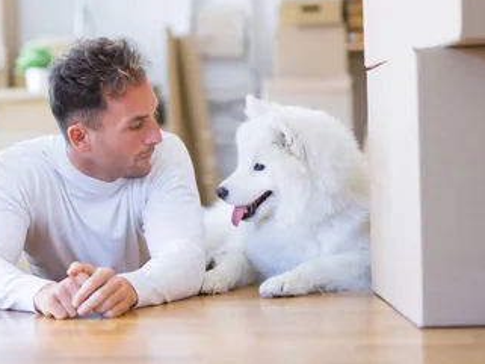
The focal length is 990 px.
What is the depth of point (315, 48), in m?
5.309
